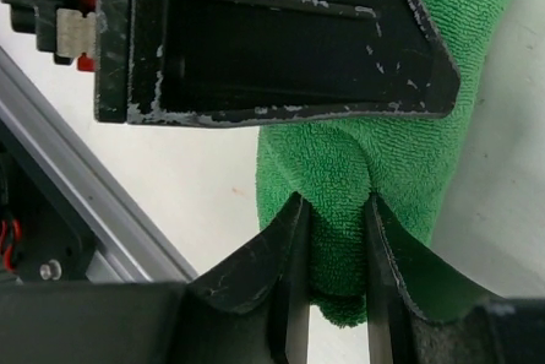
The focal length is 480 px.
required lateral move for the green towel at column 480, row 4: Right.
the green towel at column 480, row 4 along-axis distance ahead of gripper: 4 cm.
